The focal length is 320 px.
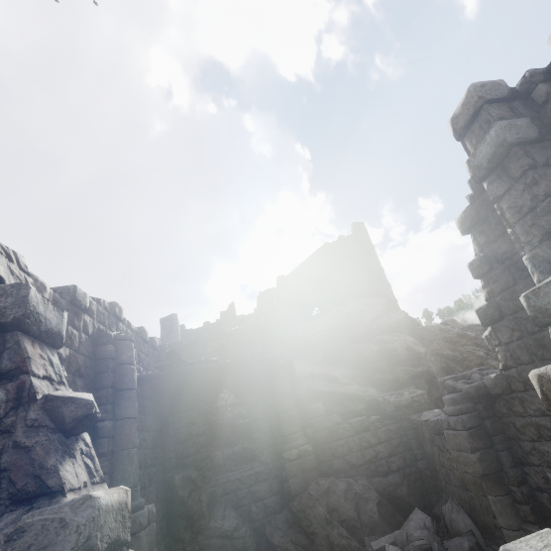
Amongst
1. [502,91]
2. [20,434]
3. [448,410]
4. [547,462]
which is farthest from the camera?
[448,410]

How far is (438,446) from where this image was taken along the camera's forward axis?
10.1 metres

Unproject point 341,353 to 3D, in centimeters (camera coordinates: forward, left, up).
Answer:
(1957, -412, -480)

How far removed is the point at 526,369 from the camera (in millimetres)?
6175

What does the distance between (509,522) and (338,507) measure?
4601mm

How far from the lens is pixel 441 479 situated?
1039cm

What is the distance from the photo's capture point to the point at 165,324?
84.1ft

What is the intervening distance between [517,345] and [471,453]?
112 inches

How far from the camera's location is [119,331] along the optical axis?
9.23m

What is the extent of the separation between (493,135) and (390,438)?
10.9 metres

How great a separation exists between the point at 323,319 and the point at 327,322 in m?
0.62

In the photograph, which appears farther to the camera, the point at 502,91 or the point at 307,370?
the point at 307,370

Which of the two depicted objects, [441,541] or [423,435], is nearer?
[441,541]

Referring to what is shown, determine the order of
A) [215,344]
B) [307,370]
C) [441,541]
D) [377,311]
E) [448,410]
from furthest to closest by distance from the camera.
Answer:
[377,311] > [307,370] > [215,344] > [441,541] > [448,410]

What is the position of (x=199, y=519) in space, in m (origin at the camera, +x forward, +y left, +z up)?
(10.25, 2.33, -7.61)

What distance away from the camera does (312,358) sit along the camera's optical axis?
19.7 m

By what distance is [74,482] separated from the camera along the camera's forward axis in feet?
9.00

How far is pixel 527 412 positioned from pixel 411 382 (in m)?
10.6

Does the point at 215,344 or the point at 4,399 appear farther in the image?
the point at 215,344

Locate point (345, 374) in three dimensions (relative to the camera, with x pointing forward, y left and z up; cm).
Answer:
(1696, -378, -527)

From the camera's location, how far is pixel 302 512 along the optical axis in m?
9.97

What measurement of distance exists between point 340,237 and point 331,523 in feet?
84.4

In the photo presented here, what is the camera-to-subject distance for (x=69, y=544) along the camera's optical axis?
2411 millimetres
